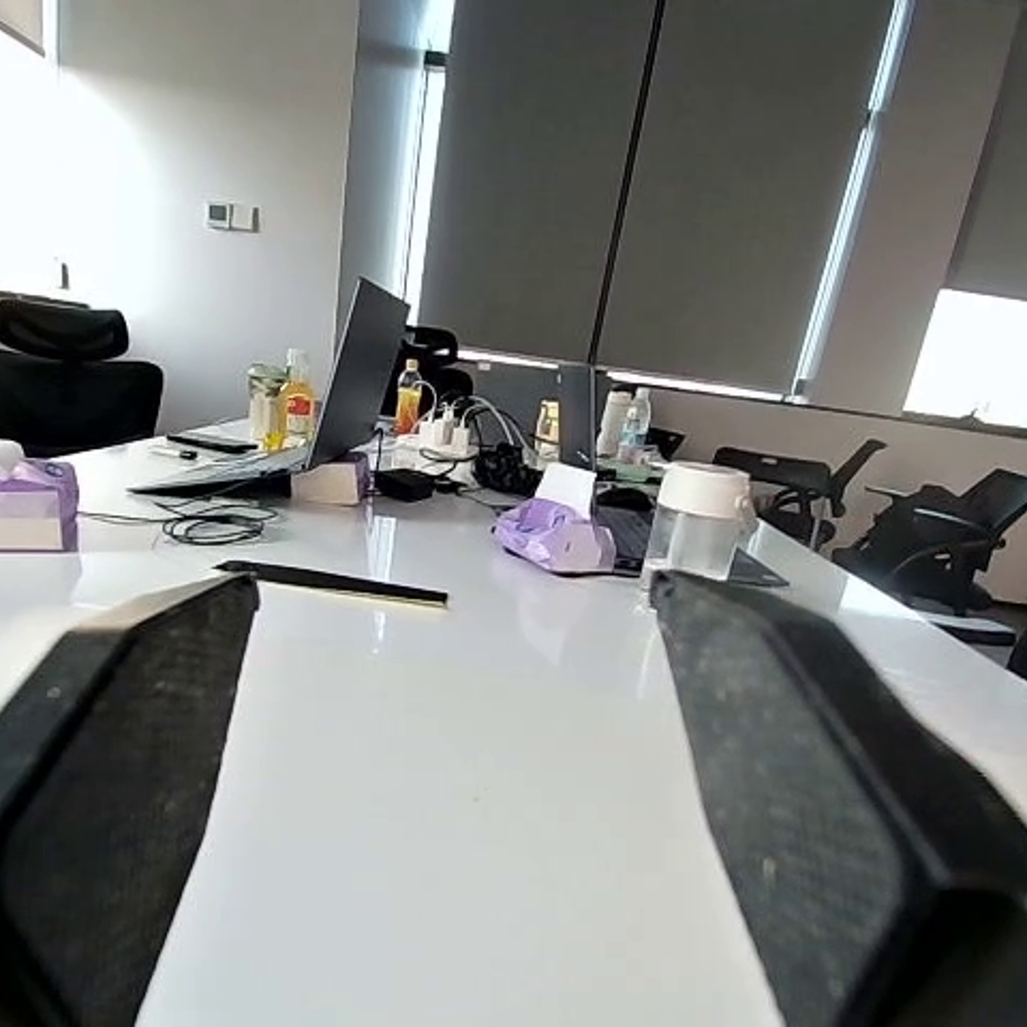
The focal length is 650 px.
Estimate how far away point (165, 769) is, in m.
0.075
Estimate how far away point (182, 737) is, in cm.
7.9
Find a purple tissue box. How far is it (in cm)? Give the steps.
Pixel: (22, 512)
Endpoints: (6, 480), (6, 550)
Span in the image = 550 - 480 = 70 px
Real span ≈ 6.1 cm
Distance = focal length * real span / span in the image = 650 * 6.1 / 70 = 56.6 cm
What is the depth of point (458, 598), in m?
0.622
